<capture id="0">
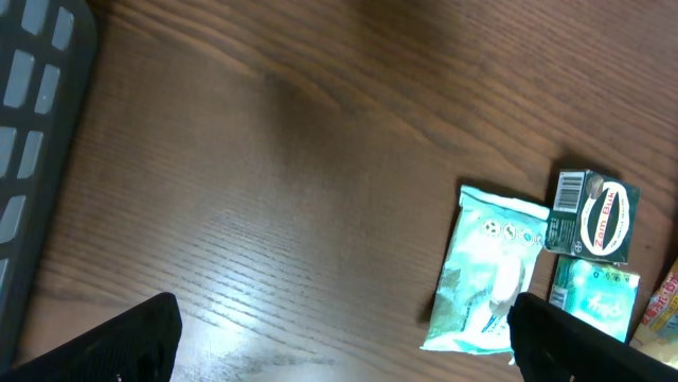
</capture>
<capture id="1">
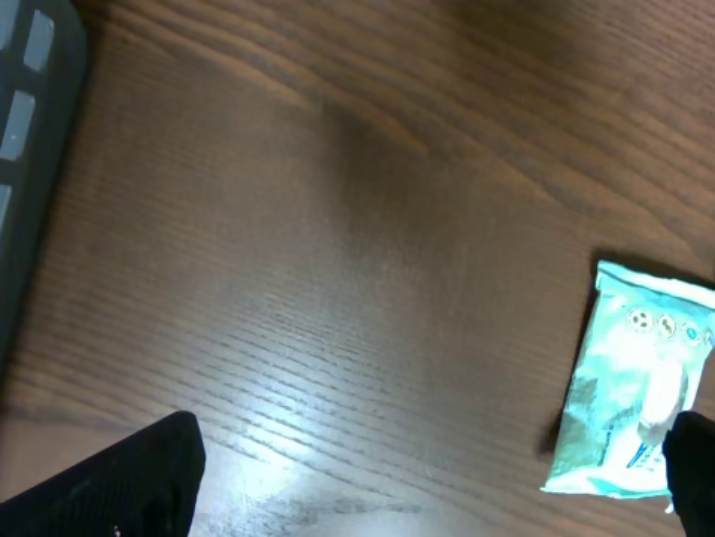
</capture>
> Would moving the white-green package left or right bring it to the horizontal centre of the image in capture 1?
Left.
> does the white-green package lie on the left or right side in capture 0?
Right.
